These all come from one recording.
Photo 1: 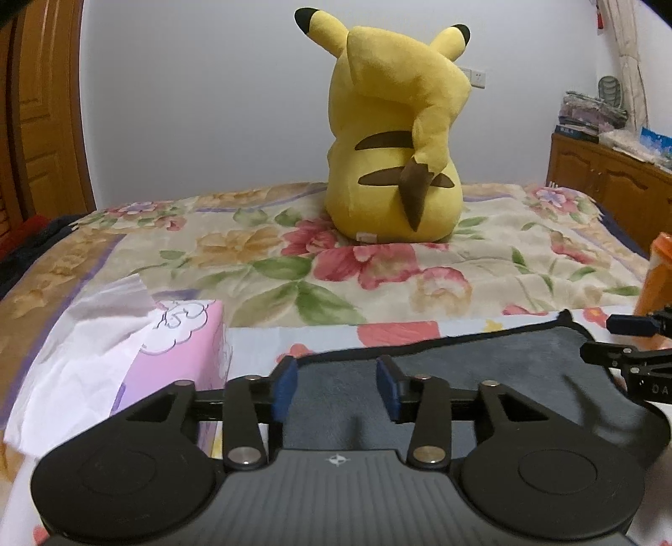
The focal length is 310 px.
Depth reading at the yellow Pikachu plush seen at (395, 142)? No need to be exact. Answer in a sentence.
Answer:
The yellow Pikachu plush seen at (395, 142) is at a depth of 0.42 m.
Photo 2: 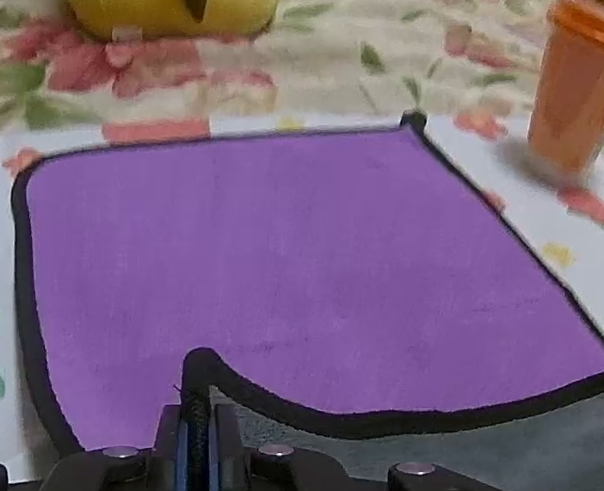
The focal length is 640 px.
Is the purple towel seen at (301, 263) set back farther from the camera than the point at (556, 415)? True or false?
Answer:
true
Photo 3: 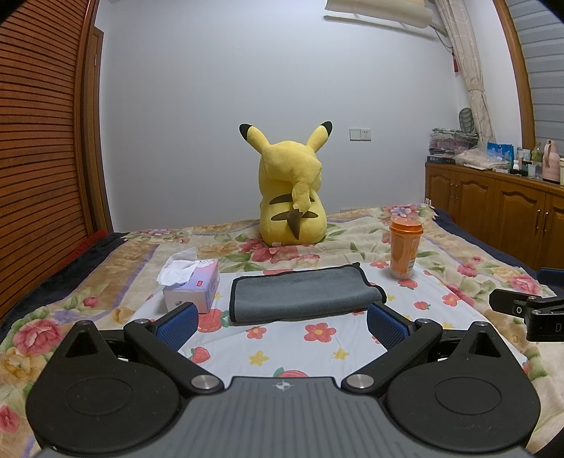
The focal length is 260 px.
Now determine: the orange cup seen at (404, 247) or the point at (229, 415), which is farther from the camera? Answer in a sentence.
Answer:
Between the orange cup seen at (404, 247) and the point at (229, 415), the more distant from the lens is the orange cup seen at (404, 247).
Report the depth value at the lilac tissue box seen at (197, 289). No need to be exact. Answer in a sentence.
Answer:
The camera sees the lilac tissue box seen at (197, 289) at a depth of 0.47 m.
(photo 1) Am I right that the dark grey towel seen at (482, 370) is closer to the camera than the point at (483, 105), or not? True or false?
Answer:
true
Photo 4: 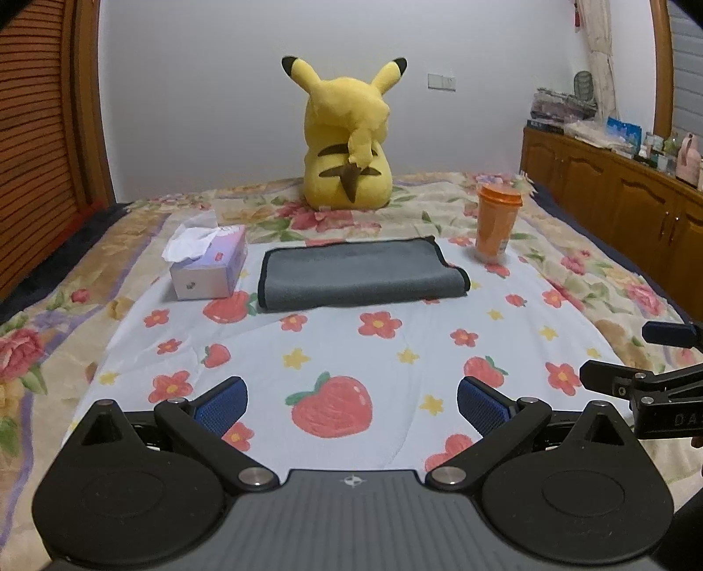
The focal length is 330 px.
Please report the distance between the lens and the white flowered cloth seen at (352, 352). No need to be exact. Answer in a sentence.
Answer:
In this image, the depth of the white flowered cloth seen at (352, 352) is roughly 0.37 m.
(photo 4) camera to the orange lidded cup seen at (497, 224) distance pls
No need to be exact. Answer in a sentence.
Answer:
The orange lidded cup seen at (497, 224) appears at a camera distance of 0.51 m.
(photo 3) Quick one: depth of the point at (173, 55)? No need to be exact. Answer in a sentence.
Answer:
From where the picture was taken, the point at (173, 55) is about 1.42 m away.
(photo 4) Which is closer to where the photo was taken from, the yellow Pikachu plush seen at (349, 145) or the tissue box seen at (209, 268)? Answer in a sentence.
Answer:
Between the yellow Pikachu plush seen at (349, 145) and the tissue box seen at (209, 268), the one closer to the camera is the tissue box.
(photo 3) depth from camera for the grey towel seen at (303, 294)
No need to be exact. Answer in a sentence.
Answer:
The distance between the lens and the grey towel seen at (303, 294) is 0.52 m.
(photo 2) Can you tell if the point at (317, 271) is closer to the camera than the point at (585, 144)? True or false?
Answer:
true
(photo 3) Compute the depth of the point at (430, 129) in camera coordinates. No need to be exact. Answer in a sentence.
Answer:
The point at (430, 129) appears at a camera distance of 1.76 m.
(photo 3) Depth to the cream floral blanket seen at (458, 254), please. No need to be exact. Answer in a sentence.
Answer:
The z-distance from the camera to the cream floral blanket seen at (458, 254) is 0.73 m.
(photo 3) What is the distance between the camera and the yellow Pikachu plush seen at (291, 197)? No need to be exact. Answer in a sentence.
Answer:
The z-distance from the camera to the yellow Pikachu plush seen at (291, 197) is 0.85 m.
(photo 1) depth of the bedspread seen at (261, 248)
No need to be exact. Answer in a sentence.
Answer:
The estimated depth of the bedspread seen at (261, 248) from the camera is 0.47 m.
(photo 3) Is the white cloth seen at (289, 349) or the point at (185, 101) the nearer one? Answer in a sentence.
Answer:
Of the white cloth seen at (289, 349) and the point at (185, 101), the camera is closer to the white cloth seen at (289, 349).
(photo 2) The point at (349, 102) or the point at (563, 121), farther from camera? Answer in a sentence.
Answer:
Comparing the point at (563, 121) and the point at (349, 102), the more distant object is the point at (349, 102).
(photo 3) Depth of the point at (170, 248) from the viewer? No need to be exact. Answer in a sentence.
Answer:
From the look of it, the point at (170, 248) is 0.88 m from the camera.
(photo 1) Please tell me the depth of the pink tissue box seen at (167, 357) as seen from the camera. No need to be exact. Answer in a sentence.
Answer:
The range from the camera to the pink tissue box seen at (167, 357) is 0.16 m.
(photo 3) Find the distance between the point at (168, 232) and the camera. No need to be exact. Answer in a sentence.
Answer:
From the lens, the point at (168, 232) is about 1.04 m away.
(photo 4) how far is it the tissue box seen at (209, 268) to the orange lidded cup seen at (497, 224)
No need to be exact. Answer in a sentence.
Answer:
Measured in 3D, the distance from the tissue box seen at (209, 268) to the orange lidded cup seen at (497, 224) is 0.46 m.
